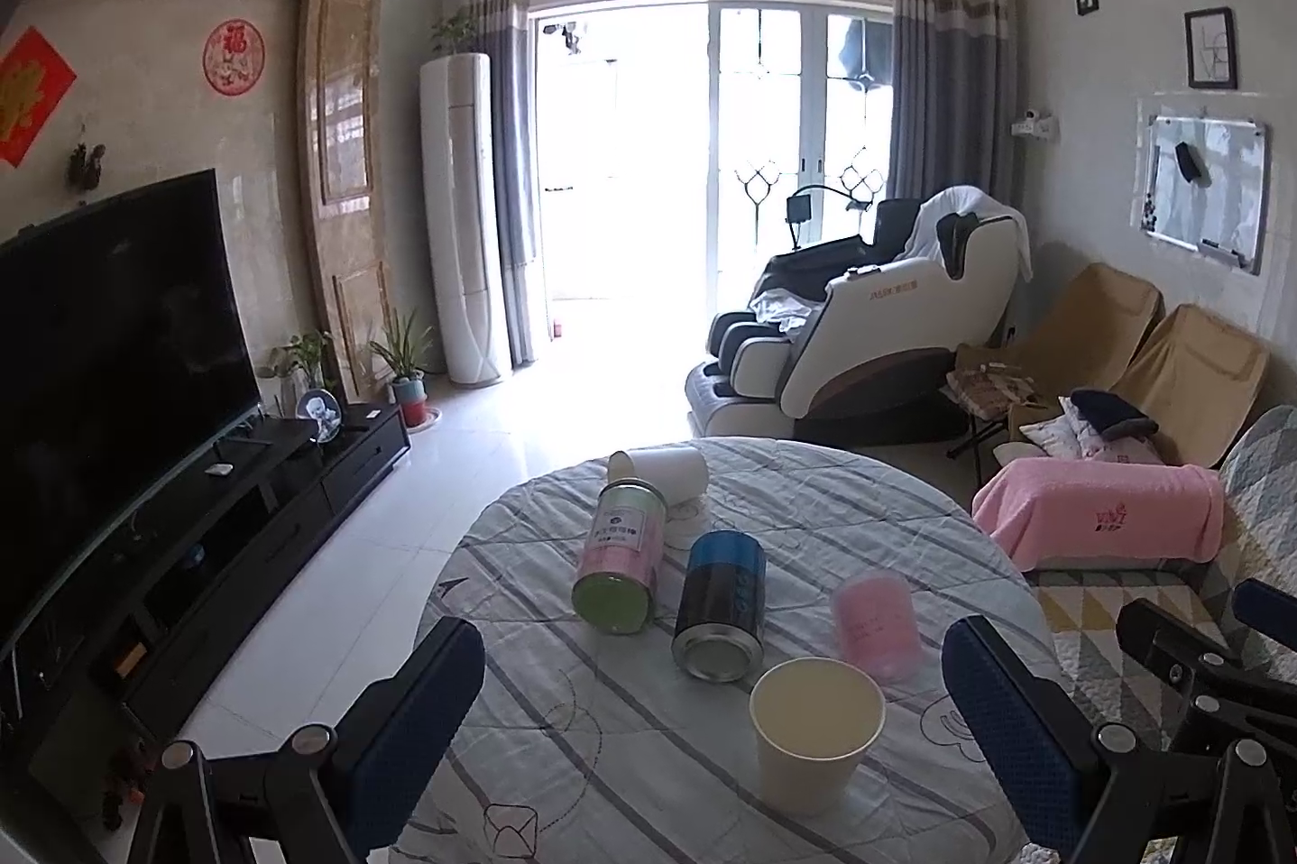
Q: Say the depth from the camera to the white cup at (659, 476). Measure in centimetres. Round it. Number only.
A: 54
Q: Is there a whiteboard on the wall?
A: Yes, a whiteboard hangs on the right wall.
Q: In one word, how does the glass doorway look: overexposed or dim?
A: Overexposed
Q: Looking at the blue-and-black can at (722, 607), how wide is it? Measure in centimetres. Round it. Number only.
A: 6
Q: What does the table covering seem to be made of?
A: Quilted fabric
